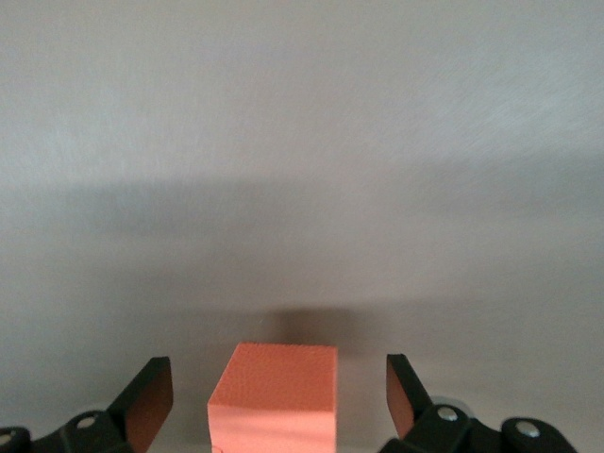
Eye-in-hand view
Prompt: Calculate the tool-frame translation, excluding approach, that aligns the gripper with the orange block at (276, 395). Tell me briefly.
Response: The gripper should go 0.003 m left and 0.020 m down.

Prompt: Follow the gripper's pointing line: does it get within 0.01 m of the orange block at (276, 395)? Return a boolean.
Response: false

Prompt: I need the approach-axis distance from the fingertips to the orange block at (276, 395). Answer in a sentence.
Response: The axial distance from the jaws to the orange block at (276, 395) is 0.006 m.

